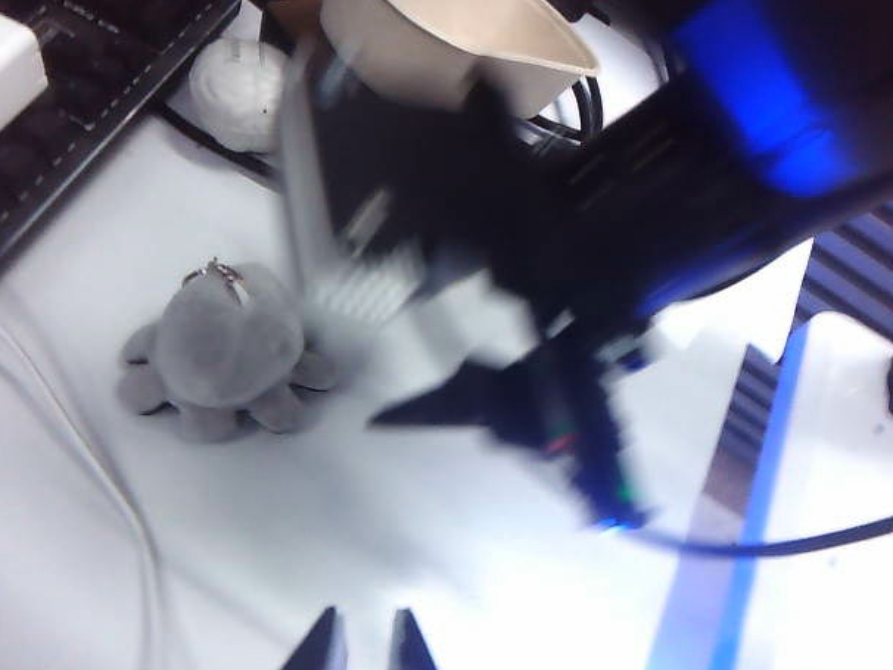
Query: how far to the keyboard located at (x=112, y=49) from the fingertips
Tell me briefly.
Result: Roughly 33.8 cm.
